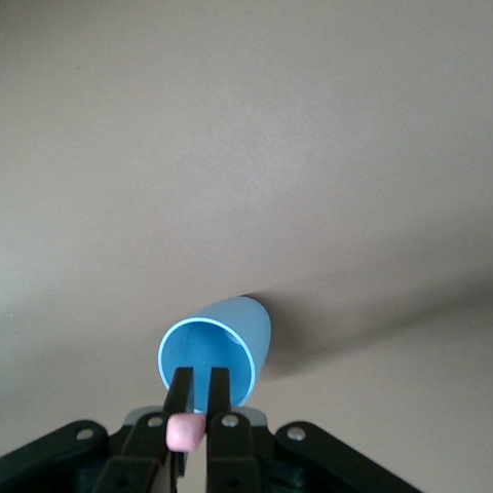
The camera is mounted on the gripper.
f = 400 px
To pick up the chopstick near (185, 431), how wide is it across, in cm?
1.1
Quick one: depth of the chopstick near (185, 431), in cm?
11.4
